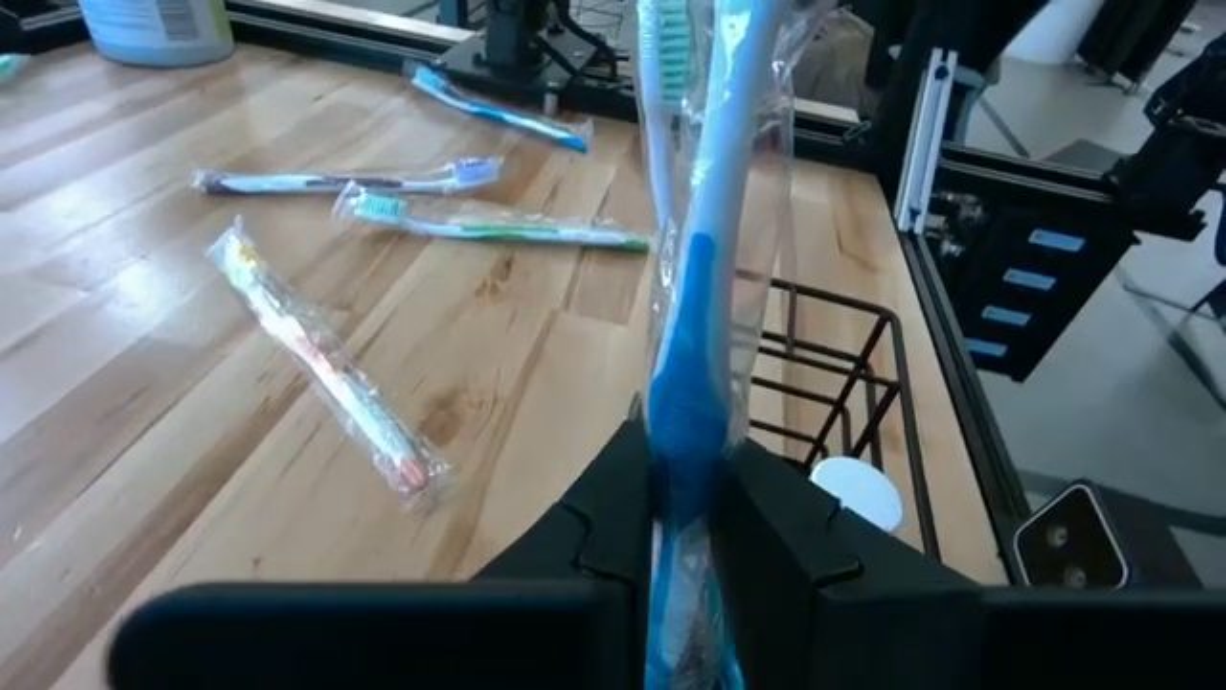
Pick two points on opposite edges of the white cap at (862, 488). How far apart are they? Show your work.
Physical span ~ 2.3 cm
Opposite edges: (820, 462), (901, 513)
Apparent span = sqrt((901 - 820)**2 + (513 - 462)**2) = 96 px
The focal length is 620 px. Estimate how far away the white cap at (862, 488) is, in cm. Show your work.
Distance from the camera = focal length * physical span / apparent span = 620 * 2.3 / 96 = 14.9 cm
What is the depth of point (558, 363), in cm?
32.5
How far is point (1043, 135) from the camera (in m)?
3.311
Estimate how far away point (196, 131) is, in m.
0.461
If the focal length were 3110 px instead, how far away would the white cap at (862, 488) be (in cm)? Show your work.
Distance from the camera = focal length * physical span / apparent span = 3110 * 2.3 / 96 = 74.5 cm
